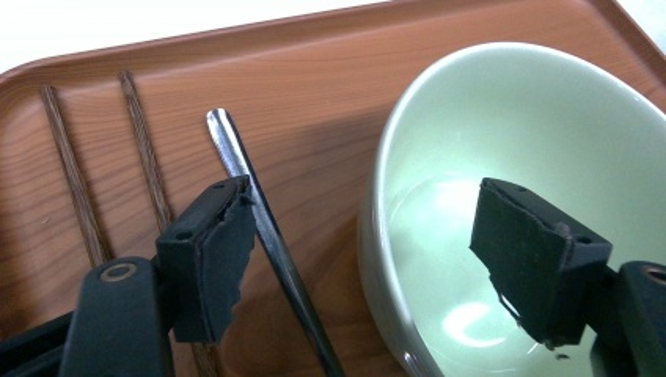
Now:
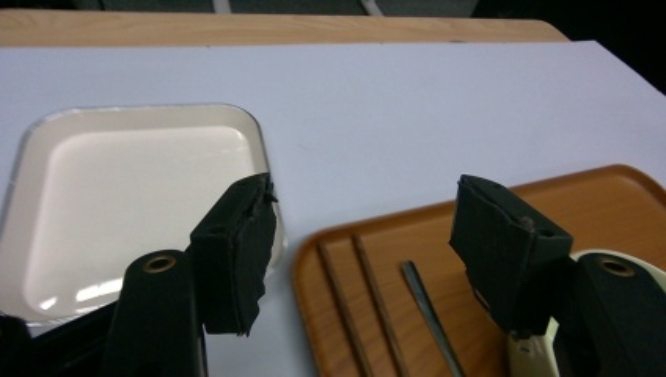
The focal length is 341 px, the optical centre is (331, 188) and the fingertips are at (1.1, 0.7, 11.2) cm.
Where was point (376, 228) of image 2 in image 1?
[160, 62]
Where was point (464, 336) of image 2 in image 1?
[305, 221]
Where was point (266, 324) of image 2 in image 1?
out of view
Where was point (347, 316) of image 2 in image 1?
[89, 207]
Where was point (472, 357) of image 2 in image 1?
[312, 250]
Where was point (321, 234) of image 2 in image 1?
[31, 69]
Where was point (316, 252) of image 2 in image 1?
[41, 104]
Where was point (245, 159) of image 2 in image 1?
out of view
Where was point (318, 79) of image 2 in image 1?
out of view
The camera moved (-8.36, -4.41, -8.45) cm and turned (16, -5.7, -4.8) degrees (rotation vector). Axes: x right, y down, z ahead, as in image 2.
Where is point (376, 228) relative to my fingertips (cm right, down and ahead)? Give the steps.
Match in image 1: (160, 62)
Lens distortion: small
Corrected for the turn = (160, 62) rotated by (-16, 5.7, 4.8) degrees = (216, 154)
Shift in x = 216 - 376 = -160 px
Pixels from centre = 216 - 331 = -115 px
Depth = (focal length × move right - pixels from centre × move ahead) / shift = (341 × (-8.36) - (-115) × (-8.45)) / (-160) = (-2850.76 - 971.75) / (-160) = -3822.51 / (-160) = 23.9 cm
Right of the camera = (x - centre x) × depth / focal length = (376 - 331) × 23.9 / 341 = 3.2 cm
Down from the camera = (y - centre y) × depth / focal length = (228 - 188) × 23.9 / 341 = 2.8 cm
Offset = (right, down, depth) - fingertips = (3.2, 2.8, 23.9) - (1.1, 0.7, 11.2) = (2.1, 2.1, 12.7) cm
Between the fingers? no
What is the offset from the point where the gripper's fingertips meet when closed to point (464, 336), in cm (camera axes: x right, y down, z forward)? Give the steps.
Match in image 1: (305, 221)
Lens distortion: small
Corrected for the turn = (305, 221) rotated by (-16, 5.7, 4.8) degrees = (332, 321)
Shift in x = 332 - 464 = -132 px
Pixels from centre = 332 - 331 = 1 px
Depth = (focal length × move right - pixels from centre × move ahead) / shift = (341 × (-8.36) - 1 × (-8.45)) / (-132) = (-2850.76 - (-8.45)) / (-132) = -2842.31 / (-132) = 21.5 cm
Right of the camera ≈ 8.4 cm
Down from the camera ≈ 9.5 cm
Offset = (right, down, depth) - fingertips = (8.4, 9.5, 21.5) - (1.1, 0.7, 11.2) = (7.3, 8.8, 10.3) cm
Between the fingers? no
